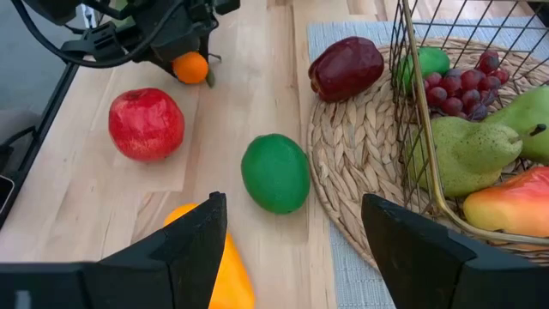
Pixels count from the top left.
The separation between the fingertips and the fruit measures 30.4cm.
